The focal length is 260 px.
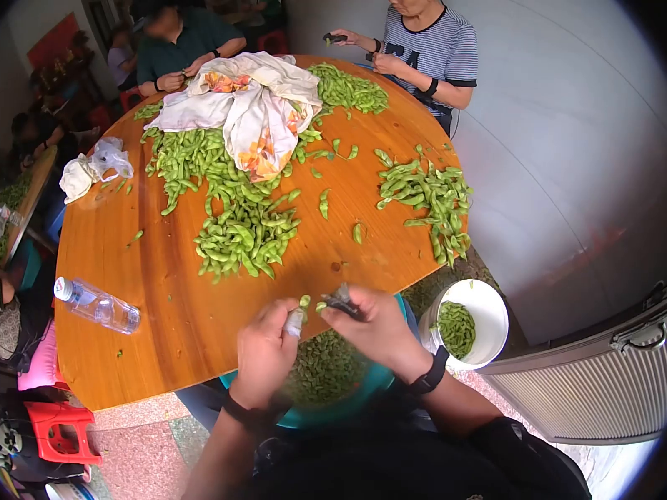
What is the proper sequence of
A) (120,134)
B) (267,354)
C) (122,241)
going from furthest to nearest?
(120,134) > (122,241) > (267,354)

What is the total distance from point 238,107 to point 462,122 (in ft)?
3.336

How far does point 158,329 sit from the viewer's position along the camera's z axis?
35.3 centimetres

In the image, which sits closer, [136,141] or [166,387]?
[166,387]

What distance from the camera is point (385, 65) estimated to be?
0.676m

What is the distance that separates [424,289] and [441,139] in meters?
0.850

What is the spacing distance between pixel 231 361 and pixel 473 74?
41.17 inches

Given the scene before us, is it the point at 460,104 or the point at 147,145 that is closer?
the point at 147,145

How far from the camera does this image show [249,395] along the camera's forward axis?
0.858 feet

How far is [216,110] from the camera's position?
1.407 ft

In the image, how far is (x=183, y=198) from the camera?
0.483m

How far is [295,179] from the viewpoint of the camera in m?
0.495

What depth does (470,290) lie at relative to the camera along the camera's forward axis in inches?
34.22

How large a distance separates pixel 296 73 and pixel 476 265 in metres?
1.345

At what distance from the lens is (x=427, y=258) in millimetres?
424

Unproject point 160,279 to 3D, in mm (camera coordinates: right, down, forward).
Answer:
(-320, 56, 397)

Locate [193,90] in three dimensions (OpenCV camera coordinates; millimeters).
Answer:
(-301, -352, 420)

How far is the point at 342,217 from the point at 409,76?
0.609 m

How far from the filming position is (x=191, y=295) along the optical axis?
38.5 cm

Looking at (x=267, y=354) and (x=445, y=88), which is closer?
(x=267, y=354)

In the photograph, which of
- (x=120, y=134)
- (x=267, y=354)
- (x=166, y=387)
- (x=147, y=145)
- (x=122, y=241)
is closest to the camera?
(x=267, y=354)

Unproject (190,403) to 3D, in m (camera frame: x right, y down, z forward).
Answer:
(-0.303, 0.334, 0.415)

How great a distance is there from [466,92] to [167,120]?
0.921 meters
